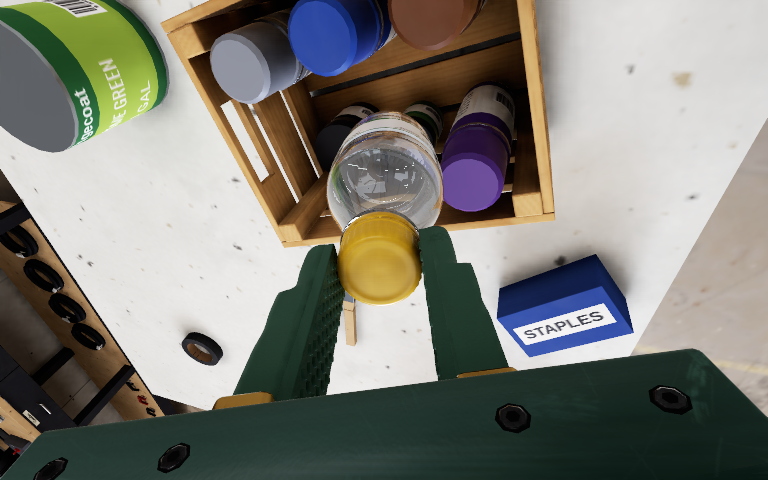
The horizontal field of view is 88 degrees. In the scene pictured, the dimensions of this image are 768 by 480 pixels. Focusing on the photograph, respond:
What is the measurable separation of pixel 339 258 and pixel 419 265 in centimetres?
2.8

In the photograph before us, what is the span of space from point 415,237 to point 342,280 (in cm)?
3.1

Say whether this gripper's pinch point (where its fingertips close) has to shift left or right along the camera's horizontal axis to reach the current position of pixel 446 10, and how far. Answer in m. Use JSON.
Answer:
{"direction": "right", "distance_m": 0.043}

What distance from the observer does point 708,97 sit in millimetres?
434

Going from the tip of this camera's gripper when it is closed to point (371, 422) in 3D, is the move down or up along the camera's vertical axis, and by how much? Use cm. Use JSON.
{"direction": "down", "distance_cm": 2.0}

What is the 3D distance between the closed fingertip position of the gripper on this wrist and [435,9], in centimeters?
20.5

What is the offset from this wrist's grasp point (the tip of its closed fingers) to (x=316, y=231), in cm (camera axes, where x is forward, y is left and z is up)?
(31.5, 7.8, 1.7)

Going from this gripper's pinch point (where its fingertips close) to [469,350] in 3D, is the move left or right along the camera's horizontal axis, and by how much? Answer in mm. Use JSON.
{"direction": "right", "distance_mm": 20}

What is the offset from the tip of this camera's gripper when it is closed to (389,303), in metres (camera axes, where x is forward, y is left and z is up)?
(-0.006, -0.003, -0.016)

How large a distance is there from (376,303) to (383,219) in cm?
3.1

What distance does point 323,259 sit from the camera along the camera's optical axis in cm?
13.9

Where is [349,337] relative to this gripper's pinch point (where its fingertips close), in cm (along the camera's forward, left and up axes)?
(70.5, 7.3, -20.2)

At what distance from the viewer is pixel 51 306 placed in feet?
8.91

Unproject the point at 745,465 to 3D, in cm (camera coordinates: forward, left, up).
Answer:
(4.5, -4.0, -2.5)

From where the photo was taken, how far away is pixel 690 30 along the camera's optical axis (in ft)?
1.33

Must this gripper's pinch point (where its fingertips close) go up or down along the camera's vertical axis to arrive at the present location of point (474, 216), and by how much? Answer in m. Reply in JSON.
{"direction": "up", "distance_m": 0.030}

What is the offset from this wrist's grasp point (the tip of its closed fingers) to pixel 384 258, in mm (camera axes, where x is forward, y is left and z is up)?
(-14, -1, 1)

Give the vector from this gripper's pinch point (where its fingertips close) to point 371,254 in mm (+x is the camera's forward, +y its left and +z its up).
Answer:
(-14, 3, 2)

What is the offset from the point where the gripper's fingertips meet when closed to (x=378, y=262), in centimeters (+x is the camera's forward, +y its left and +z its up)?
(-1.3, 0.1, -0.1)

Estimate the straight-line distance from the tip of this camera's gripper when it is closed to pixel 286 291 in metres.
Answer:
0.04
